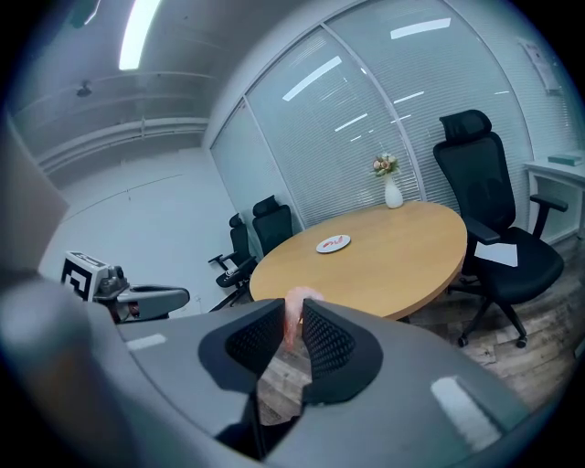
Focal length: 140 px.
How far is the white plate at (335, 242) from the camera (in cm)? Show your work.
Actual span ~ 14.9 cm
Opposite edges: (316, 249), (349, 238)
Span in pixels = sqrt((349 - 316)**2 + (249 - 238)**2) = 35 px
Distance from the camera = focal length * actual span / span in pixels = 140 * 14.9 / 35 = 59.6 cm
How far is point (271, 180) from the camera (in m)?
1.43
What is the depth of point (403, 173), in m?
0.75
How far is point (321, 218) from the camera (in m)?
1.30
